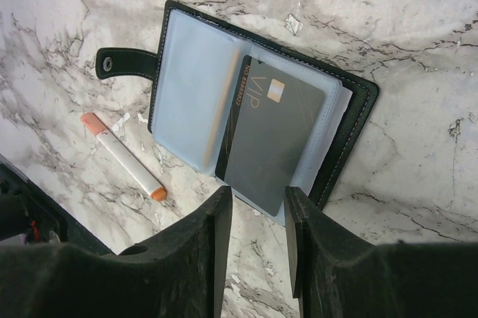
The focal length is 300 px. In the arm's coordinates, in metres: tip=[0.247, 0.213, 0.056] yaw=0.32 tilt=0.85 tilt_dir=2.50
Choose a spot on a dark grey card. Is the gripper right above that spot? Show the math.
Dark grey card: at (277, 102)
Going straight down, the gripper lands at: (288, 176)
Error right in the picture ≈ -0.005 m
Error up in the picture ≈ 0.043 m
Picture right, in the arm's axes = (cos(yaw), sin(yaw)) = (cos(0.32), sin(0.32)) = (0.949, 0.315)
Picture up, in the arm's axes = (-sin(yaw), cos(yaw)) = (-0.315, 0.949)
Move = error right × picture right + error up × picture up = -0.005 × (0.949, 0.315) + 0.043 × (-0.315, 0.949) = (-0.018, 0.039) m
Target = tip + move = (0.247, 0.213) + (-0.018, 0.039) = (0.229, 0.252) m
Length of the move = √((-0.018)² + 0.039²) = 0.043 m
Lined up (within 0.02 m)? 0.043 ≥ 0.02, so no
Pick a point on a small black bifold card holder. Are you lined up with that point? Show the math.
Small black bifold card holder: at (208, 56)
Going straight down, the gripper lands at: (288, 176)
Error right in the picture ≈ -0.054 m
Error up in the picture ≈ 0.070 m
Picture right, in the arm's axes = (cos(yaw), sin(yaw)) = (cos(0.32), sin(0.32)) = (0.949, 0.315)
Picture up, in the arm's axes = (-sin(yaw), cos(yaw)) = (-0.315, 0.949)
Move = error right × picture right + error up × picture up = -0.054 × (0.949, 0.315) + 0.070 × (-0.315, 0.949) = (-0.073, 0.049) m
Target = tip + move = (0.247, 0.213) + (-0.073, 0.049) = (0.174, 0.262) m
Length of the move = √((-0.073)² + 0.049²) = 0.088 m
Lined up (within 0.02 m)? 0.088 ≥ 0.02, so no
